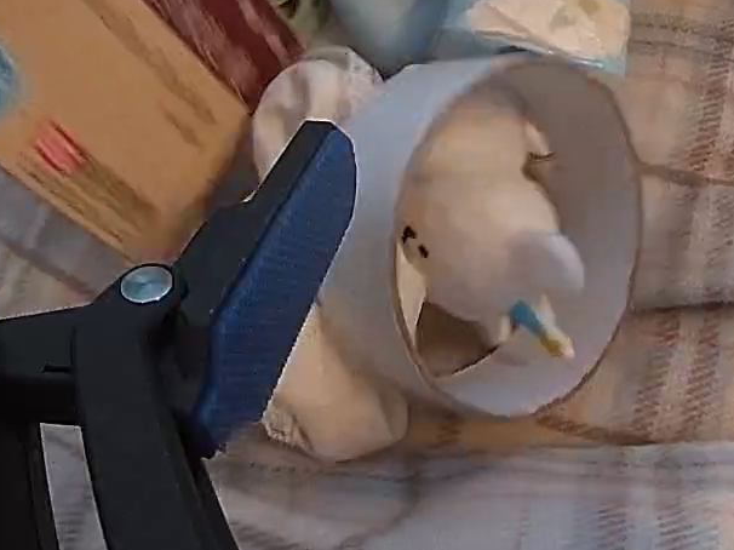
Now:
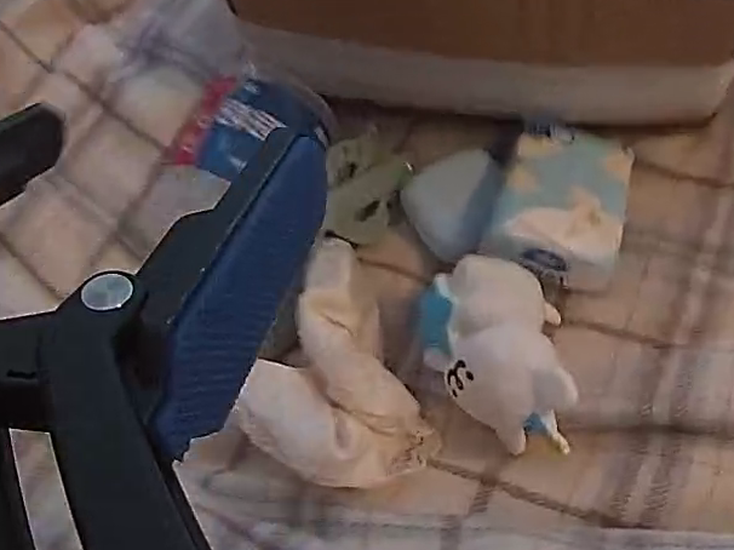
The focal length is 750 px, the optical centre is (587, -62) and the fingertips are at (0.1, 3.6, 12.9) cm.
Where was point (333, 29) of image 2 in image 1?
out of view
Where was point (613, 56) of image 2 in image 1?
out of view
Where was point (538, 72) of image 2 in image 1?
out of view
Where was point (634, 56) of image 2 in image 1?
out of view
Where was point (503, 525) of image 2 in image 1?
[483, 462]
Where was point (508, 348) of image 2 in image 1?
[481, 212]
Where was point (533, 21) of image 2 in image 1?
out of view
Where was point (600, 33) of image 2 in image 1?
out of view
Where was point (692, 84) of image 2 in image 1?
out of view
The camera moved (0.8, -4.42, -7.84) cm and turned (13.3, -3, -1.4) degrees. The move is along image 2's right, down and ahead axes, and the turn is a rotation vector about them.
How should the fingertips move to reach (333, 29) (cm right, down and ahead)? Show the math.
In image 1: out of view, so can't triangulate
Estimated depth ≈ 28.3 cm
Right of the camera ≈ -10.0 cm
Down from the camera ≈ 3.6 cm
From the fingertips = (right, down, depth) - fingertips = (-10.0, 3.6, 28.3) - (0.1, 3.6, 12.9) = (-10.1, 0.0, 15.4) cm
Between the fingers? no
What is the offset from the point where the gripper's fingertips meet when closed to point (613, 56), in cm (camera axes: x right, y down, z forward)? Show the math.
In image 1: out of view, so can't triangulate
Estimated depth ≈ 28.6 cm
Right of the camera = (x - centre x) · depth / focal length = (613 - 587) · 28.6 / 750 = 1.0 cm
Down from the camera = (y - centre y) · depth / focal length = (56 - (-62)) · 28.6 / 750 = 4.5 cm
From the fingertips = (right, down, depth) - fingertips = (1.0, 4.5, 28.6) - (0.1, 3.6, 12.9) = (0.9, 0.9, 15.7) cm
Between the fingers? no
